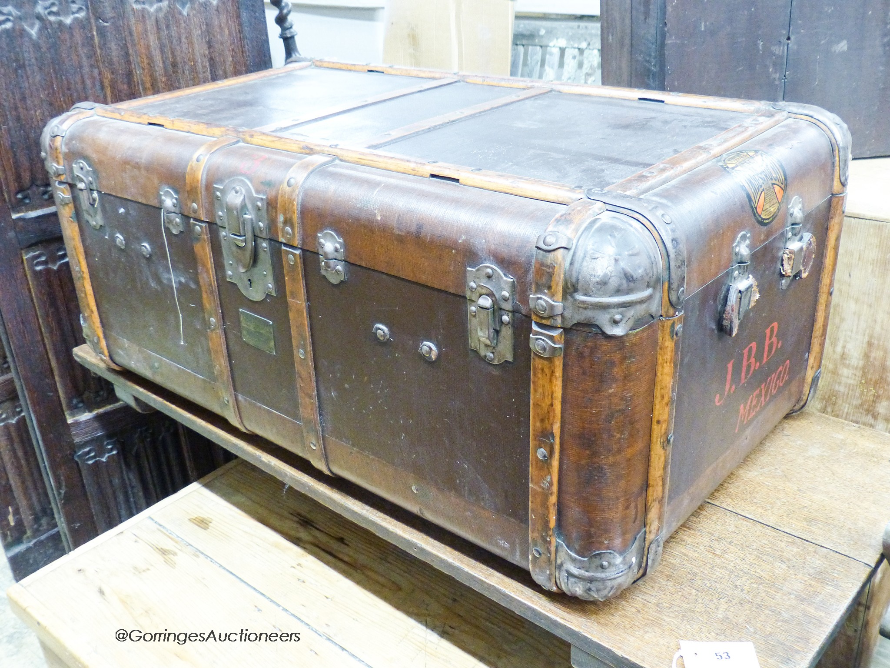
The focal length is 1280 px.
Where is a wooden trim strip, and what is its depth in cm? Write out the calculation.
Location: (366, 159)
Opposite edges: (96, 109), (580, 195)
Apparent size = √((580 − 96)² + (195 − 109)²) = 492 px
Physical size ≈ 49.4 cm
Distance = focal length × physical size ÷ apparent size = 1280 × 49.4 ÷ 492 = 128.5 cm
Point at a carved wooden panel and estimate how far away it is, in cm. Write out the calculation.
Location: (63, 327)
Opposite edges: (40, 243), (86, 409)
Apparent size = √((86 − 40)² + (409 − 243)²) = 172 px
Physical size ≈ 24.1 cm
Distance = focal length × physical size ÷ apparent size = 1280 × 24.1 ÷ 172 = 179.3 cm
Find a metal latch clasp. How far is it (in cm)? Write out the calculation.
Location: (245, 238)
Opposite edges: (232, 178), (258, 300)
Apparent size = √((258 − 232)² + (300 − 178)²) = 125 px
Physical size ≈ 13.5 cm
Distance = focal length × physical size ÷ apparent size = 1280 × 13.5 ÷ 125 = 138.2 cm
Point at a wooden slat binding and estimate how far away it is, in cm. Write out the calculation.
Location: (550, 400)
Opposite edges: (536, 582), (571, 205)
Apparent size = √((571 − 536)² + (582 − 205)²) = 379 px
Physical size ≈ 35.2 cm
Distance = focal length × physical size ÷ apparent size = 1280 × 35.2 ÷ 379 = 118.9 cm
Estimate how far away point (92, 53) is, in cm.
173.0
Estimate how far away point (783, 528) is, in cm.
136.4
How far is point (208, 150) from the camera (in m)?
1.426
